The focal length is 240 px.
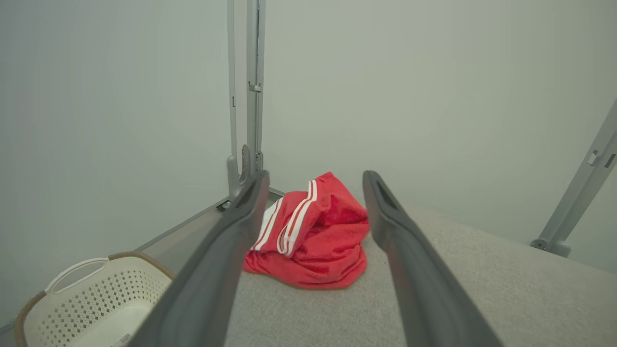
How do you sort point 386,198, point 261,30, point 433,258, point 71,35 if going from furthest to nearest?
point 261,30, point 71,35, point 386,198, point 433,258

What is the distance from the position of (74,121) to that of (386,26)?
778 millimetres

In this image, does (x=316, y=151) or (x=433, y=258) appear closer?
(x=433, y=258)

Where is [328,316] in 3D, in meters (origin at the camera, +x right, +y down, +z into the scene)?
(0.024, 0.167, 0.256)

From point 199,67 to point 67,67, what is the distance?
0.999 ft

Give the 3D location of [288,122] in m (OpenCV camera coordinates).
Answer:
(-0.074, -0.167, 0.899)

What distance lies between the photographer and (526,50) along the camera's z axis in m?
0.525

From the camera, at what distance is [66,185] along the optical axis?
46.5cm

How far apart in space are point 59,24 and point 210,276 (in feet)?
1.955

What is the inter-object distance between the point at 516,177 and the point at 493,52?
0.334 m

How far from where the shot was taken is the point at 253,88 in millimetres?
893

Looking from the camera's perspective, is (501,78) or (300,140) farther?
(300,140)

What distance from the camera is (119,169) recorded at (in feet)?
1.813

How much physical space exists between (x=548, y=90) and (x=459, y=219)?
0.406 meters

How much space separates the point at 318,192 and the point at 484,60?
55.9 centimetres

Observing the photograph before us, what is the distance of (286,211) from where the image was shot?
33.8 centimetres

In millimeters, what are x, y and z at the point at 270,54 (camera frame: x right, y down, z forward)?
(-134, -402, 840)

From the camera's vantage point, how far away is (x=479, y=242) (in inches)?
15.26

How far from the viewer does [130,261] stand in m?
0.563

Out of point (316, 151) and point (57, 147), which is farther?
point (316, 151)

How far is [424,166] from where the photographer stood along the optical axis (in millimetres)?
717

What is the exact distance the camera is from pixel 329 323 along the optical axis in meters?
0.249

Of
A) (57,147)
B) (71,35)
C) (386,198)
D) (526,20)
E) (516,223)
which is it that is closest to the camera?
(386,198)
